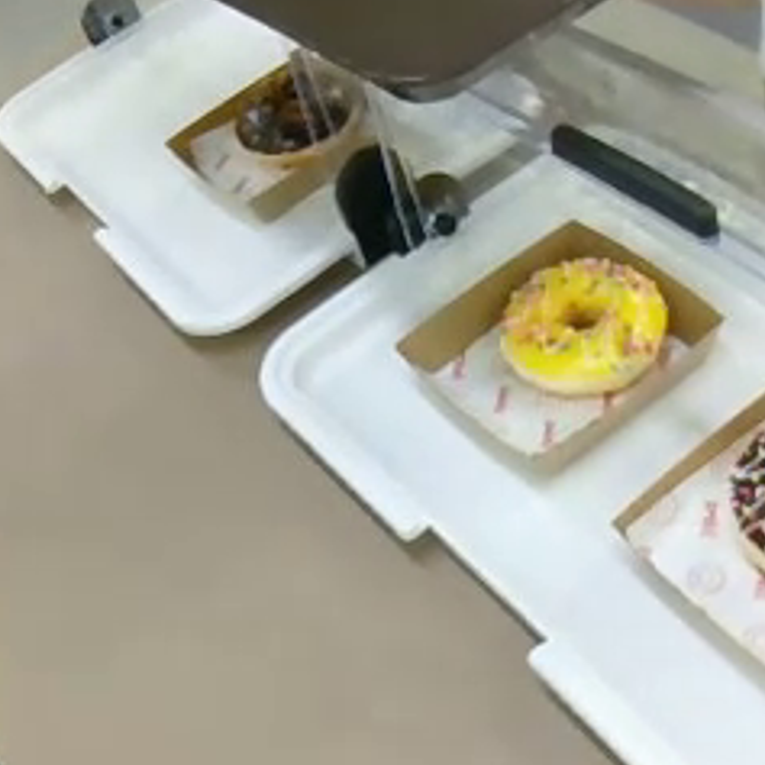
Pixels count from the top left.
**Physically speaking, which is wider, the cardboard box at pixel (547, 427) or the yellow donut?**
the cardboard box

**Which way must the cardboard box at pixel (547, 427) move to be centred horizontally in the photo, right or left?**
left

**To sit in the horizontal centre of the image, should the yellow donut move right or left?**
left

